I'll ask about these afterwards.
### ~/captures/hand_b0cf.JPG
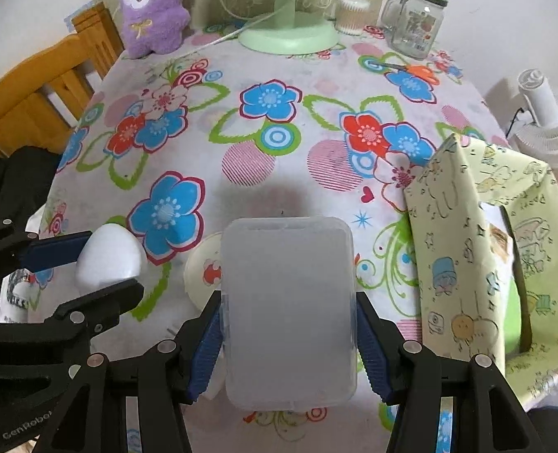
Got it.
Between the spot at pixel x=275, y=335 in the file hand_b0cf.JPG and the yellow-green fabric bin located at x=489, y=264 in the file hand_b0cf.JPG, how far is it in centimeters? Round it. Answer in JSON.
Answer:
{"result_cm": 12}
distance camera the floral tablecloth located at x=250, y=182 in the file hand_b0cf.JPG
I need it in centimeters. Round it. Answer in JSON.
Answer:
{"result_cm": 24}
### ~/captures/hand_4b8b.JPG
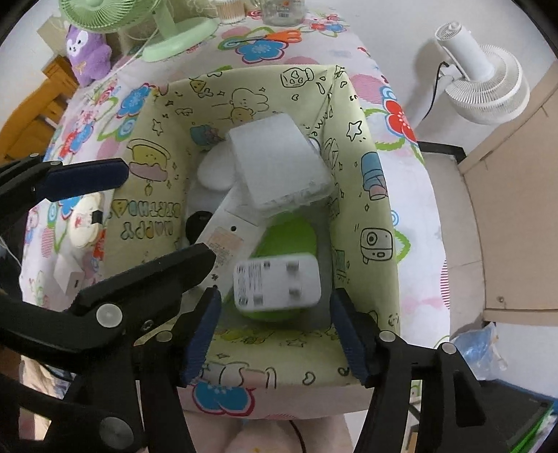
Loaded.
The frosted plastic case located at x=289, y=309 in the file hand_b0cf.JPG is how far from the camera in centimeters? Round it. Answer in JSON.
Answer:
{"result_cm": 10}
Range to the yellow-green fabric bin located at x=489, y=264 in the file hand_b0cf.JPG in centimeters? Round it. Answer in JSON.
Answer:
{"result_cm": 11}
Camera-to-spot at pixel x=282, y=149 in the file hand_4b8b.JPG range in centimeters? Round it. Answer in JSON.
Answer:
{"result_cm": 15}
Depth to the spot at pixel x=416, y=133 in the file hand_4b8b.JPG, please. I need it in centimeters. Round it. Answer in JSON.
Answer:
{"result_cm": 87}
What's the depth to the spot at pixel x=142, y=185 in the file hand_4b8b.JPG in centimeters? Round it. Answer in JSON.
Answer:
{"result_cm": 13}
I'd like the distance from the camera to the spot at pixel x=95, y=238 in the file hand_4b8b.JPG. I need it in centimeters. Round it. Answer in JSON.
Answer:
{"result_cm": 20}
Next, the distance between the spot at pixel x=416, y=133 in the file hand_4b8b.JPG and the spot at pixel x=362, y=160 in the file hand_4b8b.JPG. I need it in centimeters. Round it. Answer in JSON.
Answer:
{"result_cm": 107}
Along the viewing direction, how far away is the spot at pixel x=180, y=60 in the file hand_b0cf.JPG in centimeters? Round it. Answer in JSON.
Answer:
{"result_cm": 33}
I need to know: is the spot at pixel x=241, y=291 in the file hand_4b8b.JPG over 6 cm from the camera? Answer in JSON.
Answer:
{"result": true}
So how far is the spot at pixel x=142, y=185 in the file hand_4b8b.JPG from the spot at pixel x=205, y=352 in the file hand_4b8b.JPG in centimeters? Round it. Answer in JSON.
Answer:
{"result_cm": 12}
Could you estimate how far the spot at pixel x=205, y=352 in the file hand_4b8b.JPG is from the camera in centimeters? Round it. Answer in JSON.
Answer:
{"result_cm": 8}
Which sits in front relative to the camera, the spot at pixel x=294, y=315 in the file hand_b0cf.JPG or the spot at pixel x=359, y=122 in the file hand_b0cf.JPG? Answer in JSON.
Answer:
{"result": "spot at pixel x=294, y=315 in the file hand_b0cf.JPG"}
